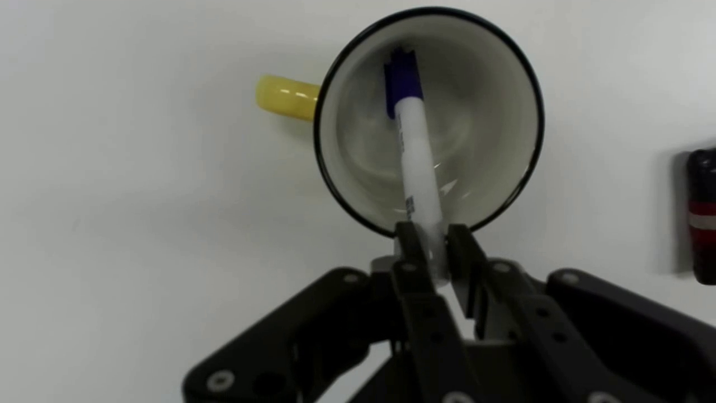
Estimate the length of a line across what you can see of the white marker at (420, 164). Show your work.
Physical span ≈ 1.5 cm
Endpoints: (401, 168), (433, 162)
Span in pixels = √((433 - 401)² + (168 - 162)²) = 33 px
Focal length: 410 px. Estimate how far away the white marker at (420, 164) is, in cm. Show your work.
Depth = focal length · physical span / span in pixels = 410 · 1.5 / 33 = 18.6 cm
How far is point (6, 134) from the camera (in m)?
0.246
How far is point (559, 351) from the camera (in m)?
0.084
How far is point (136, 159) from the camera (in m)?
0.253
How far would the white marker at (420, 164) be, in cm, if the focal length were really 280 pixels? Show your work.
Depth = focal length · physical span / span in pixels = 280 · 1.5 / 33 = 12.7 cm
